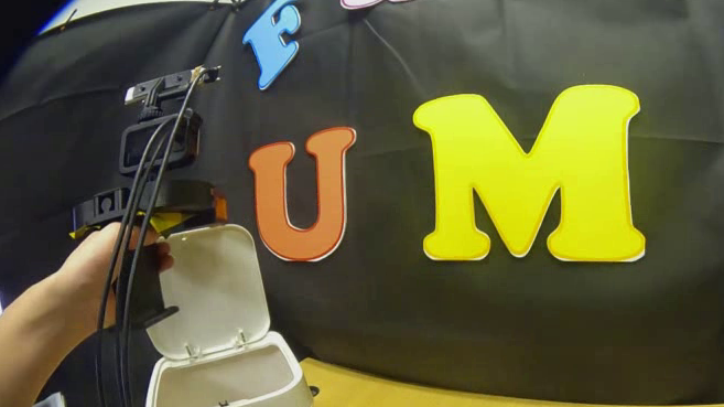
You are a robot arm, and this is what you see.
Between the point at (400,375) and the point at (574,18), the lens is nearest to the point at (574,18).
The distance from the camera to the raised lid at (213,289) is 48.9 cm.
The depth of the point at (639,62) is 39.4 cm.
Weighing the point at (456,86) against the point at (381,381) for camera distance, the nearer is the point at (456,86).
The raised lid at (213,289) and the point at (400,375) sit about 45.6 cm from each other.
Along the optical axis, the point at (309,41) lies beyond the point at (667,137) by 40.4 cm.
